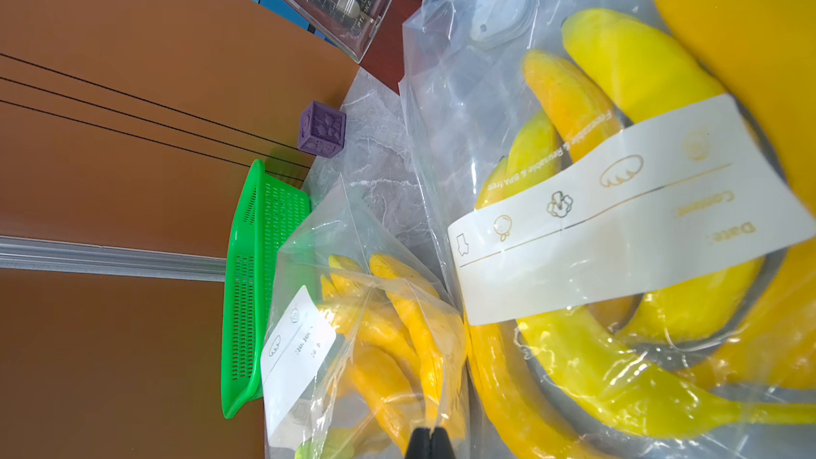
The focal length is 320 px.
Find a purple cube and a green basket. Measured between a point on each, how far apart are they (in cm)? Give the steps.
Purple cube: pixel (322, 129), depth ~ 50.3 cm
Green basket: pixel (274, 205), depth ~ 54.2 cm
Offset in the image plane ~ 14.0 cm
Depth offset = 54.2 - 50.3 = 3.9 cm
Straight-line distance = sqrt(offset in the image plane**2 + depth offset**2) = sqrt(14.0**2 + 3.9**2) = 14.5 cm
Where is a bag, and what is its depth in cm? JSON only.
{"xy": [657, 131], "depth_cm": 10.9}
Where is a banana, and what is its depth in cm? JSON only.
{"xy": [808, 65], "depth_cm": 10.6}
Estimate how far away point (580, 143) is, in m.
0.134
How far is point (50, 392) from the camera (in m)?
0.564
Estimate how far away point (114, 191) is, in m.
0.607
